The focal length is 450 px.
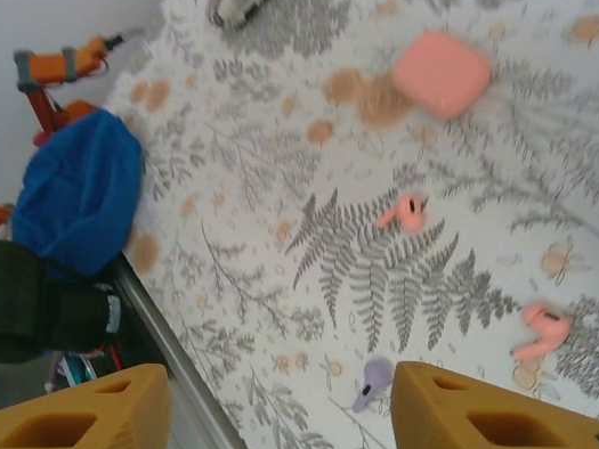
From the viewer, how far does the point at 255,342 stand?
13.09 inches

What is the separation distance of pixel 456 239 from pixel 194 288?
220mm

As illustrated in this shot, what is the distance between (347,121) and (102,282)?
0.956ft

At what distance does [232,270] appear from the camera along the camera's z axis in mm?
363

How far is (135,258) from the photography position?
441mm

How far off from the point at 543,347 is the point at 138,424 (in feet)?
0.700

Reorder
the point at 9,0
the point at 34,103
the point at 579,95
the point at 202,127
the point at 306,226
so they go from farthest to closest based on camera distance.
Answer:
the point at 34,103
the point at 9,0
the point at 202,127
the point at 306,226
the point at 579,95

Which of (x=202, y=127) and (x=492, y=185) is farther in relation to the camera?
(x=202, y=127)

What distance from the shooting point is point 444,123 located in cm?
29.2

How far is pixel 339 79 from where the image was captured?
0.350m

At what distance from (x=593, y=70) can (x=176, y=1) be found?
44.6cm

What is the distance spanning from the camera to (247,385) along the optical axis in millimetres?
327

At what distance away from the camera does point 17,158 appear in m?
0.602

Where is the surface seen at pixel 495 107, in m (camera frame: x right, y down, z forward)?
(0.118, -0.071, 0.276)

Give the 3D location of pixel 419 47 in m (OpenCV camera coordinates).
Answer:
(0.077, -0.114, 0.292)

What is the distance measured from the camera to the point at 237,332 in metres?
0.344

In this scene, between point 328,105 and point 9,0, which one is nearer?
point 328,105
